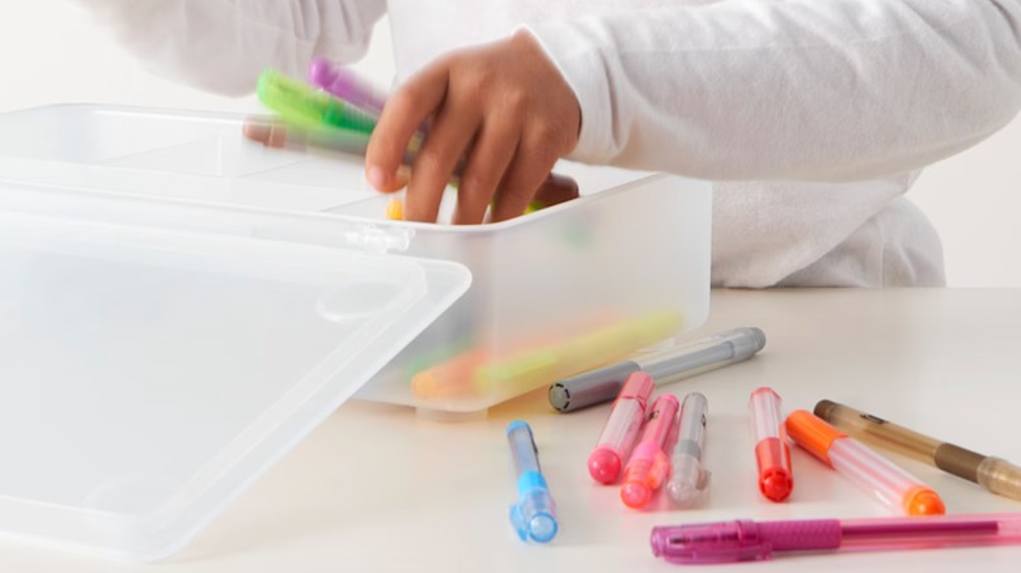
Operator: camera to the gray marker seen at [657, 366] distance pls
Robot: 101.6 centimetres
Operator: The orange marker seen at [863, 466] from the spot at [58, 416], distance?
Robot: 31.6 centimetres
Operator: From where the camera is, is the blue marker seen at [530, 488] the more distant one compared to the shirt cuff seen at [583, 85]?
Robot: no
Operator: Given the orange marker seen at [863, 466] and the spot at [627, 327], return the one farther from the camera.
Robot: the spot at [627, 327]
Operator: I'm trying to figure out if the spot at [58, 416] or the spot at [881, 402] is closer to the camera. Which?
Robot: the spot at [58, 416]
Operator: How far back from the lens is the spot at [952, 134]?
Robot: 110.6 centimetres
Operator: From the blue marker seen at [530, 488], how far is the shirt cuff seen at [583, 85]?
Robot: 21.2 centimetres
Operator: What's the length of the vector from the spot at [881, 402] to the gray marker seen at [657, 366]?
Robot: 10.2 centimetres
